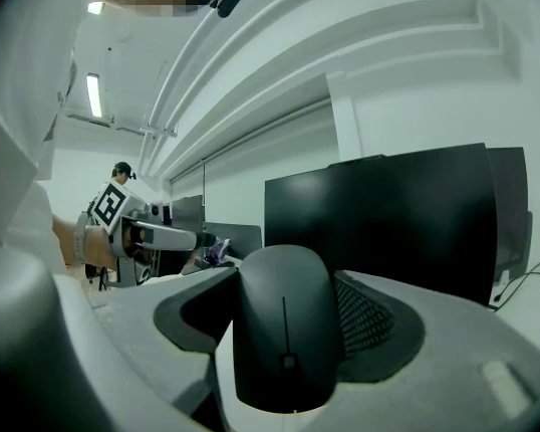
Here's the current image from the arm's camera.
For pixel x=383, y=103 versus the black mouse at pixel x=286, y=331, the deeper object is pixel x=383, y=103.
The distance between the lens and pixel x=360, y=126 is 53.4 centimetres.
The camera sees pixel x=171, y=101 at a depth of 115.5 centimetres.
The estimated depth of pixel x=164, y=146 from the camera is 215.5 centimetres.
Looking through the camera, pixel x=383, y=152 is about 48.9 centimetres away.
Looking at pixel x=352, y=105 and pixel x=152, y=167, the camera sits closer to pixel x=352, y=105.
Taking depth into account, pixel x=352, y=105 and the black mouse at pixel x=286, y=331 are 82.1 centimetres apart.
